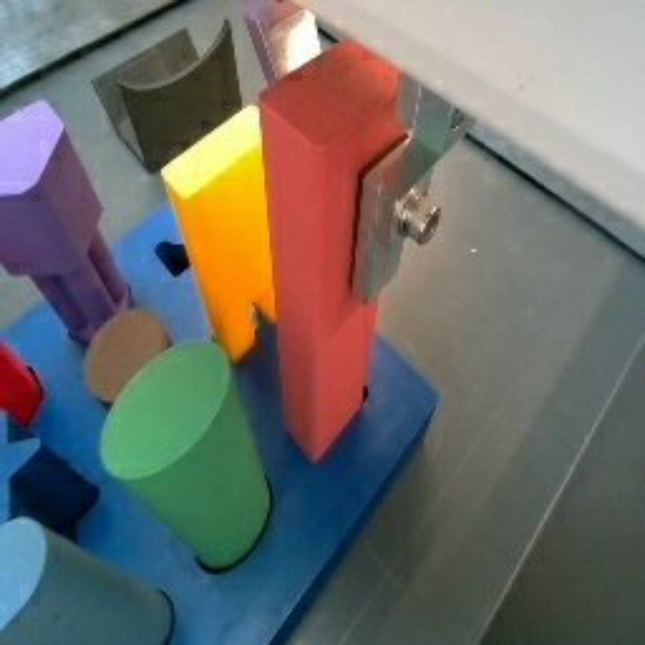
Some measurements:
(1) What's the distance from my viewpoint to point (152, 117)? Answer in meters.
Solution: Point (152, 117) sits about 0.378 meters away.
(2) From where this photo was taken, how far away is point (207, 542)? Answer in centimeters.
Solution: The depth is 16.4 centimeters.
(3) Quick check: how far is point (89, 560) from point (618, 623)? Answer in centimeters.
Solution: I'd say 20.1 centimeters.
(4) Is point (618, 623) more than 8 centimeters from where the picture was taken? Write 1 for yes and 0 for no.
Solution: 1
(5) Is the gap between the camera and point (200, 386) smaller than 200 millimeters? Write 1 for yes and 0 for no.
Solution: 1
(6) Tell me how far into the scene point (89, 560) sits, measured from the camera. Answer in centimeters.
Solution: Depth: 12.6 centimeters.
